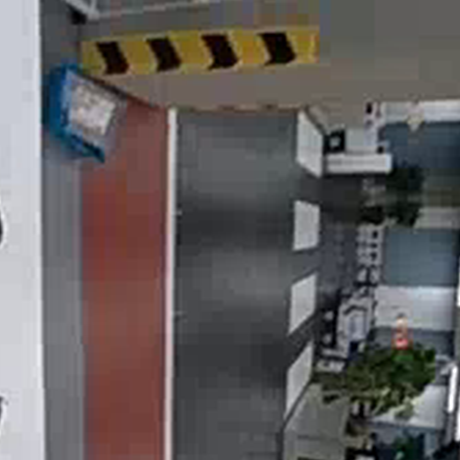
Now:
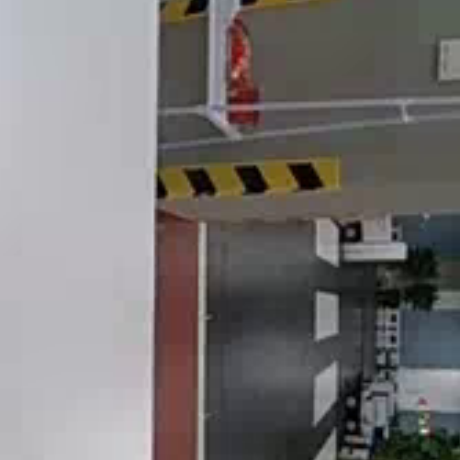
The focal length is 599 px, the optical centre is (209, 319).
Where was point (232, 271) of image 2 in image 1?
[206, 172]
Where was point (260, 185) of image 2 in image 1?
[229, 58]
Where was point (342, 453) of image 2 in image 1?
[318, 365]
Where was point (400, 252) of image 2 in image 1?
[385, 164]
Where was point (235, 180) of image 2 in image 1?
[202, 51]
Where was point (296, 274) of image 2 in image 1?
[274, 180]
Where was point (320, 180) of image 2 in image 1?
[294, 52]
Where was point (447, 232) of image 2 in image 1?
[434, 146]
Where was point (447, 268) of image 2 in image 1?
[432, 184]
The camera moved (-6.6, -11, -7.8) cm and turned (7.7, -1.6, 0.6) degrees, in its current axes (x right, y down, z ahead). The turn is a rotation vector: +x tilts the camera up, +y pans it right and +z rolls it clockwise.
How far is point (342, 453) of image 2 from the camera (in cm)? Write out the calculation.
Match in image 1: (318, 365)
Lens distortion: small
With the camera's turn undone = (318, 365) rotated by (-7.7, 1.6, -0.6) degrees = (339, 447)
Parallax in y = 447 - 453 = -6 px, too small to triangulate
Depth by eye ~ 883.4 cm
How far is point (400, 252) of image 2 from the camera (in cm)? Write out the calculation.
Match in image 1: (385, 164)
Lens distortion: small
With the camera's turn undone = (385, 164) rotated by (-7.7, 1.6, -0.6) degrees = (397, 245)
Parallax in y = 245 - 252 = -7 px, too small to triangulate
Depth by eye ~ 875.7 cm
